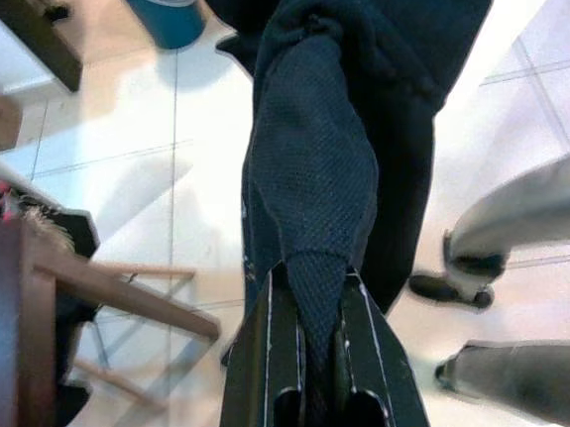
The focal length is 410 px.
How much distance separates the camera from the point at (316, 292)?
77 mm
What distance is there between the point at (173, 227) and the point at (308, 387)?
1140 mm
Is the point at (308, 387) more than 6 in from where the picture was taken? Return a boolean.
False
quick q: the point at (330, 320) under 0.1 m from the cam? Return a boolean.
True
